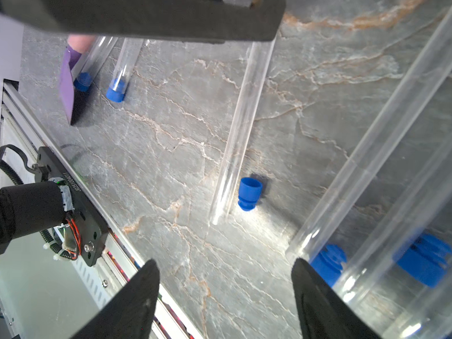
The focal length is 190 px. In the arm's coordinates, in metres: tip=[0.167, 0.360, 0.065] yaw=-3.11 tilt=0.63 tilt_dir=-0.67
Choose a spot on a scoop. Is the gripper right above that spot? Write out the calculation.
Scoop: pixel (68, 81)
Spot straight below the gripper: (262, 230)
Offset right in the image ≈ -0.219 m
Offset up in the image ≈ 0.125 m
Image right, in the arm's axes = (cos(yaw), sin(yaw)) = (cos(-3.11), sin(-3.11)) = (-1.000, -0.032)
Image up, in the arm's axes = (-sin(yaw), cos(yaw)) = (0.032, -1.000)
Move = offset right * image right + offset up * image up = -0.219 * (-1.000, -0.032) + 0.125 * (0.032, -1.000) = (0.223, -0.118) m
Target = tip + move = (0.167, 0.360) + (0.223, -0.118) = (0.390, 0.242) m
Distance to move = sqrt(0.223^2 + (-0.118)^2) = 0.252 m
Lined up (within 0.02 m)? 0.252 >= 0.02, so no
